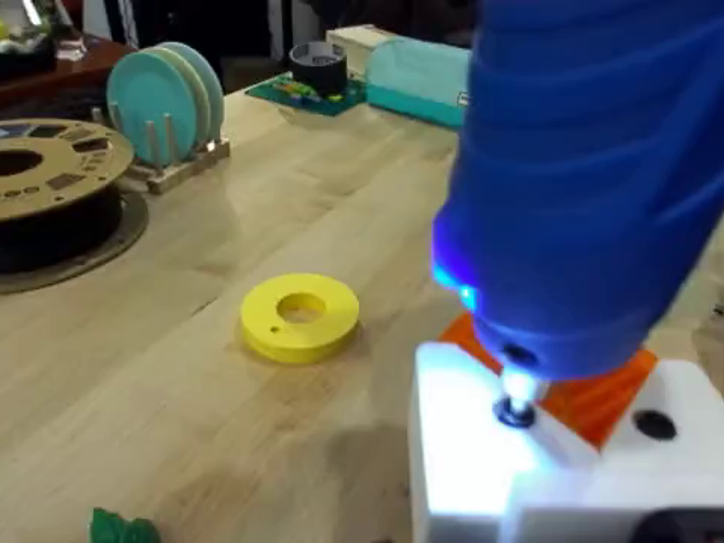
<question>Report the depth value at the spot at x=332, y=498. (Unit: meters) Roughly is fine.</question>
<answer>0.31m</answer>
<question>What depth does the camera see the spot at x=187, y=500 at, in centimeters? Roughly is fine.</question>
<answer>31cm</answer>
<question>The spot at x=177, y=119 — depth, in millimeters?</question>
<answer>592mm</answer>
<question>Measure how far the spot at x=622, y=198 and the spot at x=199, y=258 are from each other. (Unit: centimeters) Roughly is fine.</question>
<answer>45cm</answer>
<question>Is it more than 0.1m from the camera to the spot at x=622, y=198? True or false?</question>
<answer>false</answer>
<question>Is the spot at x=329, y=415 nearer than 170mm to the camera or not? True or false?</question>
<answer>false</answer>
